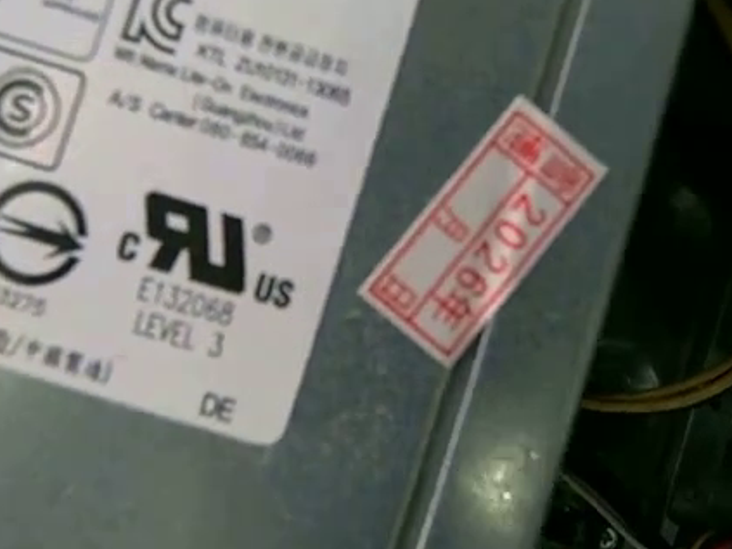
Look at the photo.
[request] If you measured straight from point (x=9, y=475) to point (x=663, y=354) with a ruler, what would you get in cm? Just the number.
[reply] 19.9
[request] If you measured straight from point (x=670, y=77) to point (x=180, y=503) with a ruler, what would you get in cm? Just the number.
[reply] 3.8
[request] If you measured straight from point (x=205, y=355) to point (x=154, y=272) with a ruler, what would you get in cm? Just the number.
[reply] 0.6
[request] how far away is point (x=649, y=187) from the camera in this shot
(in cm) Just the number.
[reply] 20.4
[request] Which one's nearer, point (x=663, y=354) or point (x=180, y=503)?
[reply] point (x=180, y=503)
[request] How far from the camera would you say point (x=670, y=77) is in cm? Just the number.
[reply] 4.2
